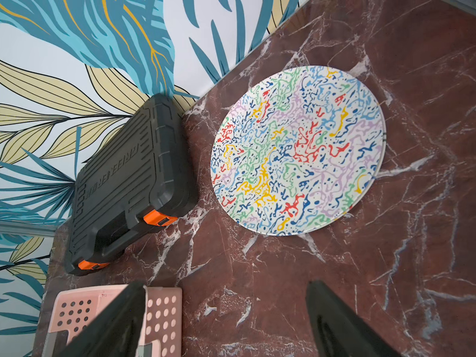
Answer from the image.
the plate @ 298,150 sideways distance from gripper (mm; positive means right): +106
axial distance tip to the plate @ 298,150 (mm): 219
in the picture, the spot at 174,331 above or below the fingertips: below
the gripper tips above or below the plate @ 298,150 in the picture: below
